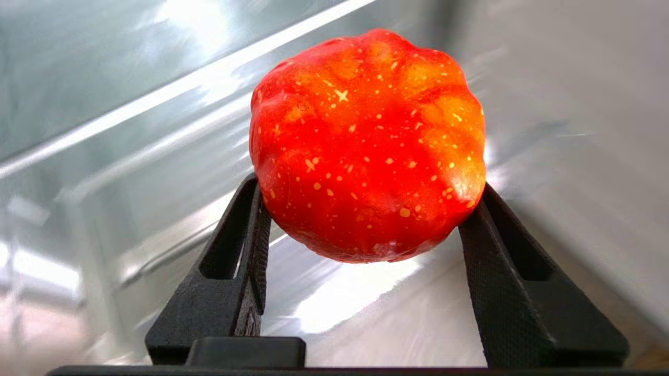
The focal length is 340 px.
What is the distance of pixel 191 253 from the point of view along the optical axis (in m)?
0.476

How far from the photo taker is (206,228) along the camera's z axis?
472 mm
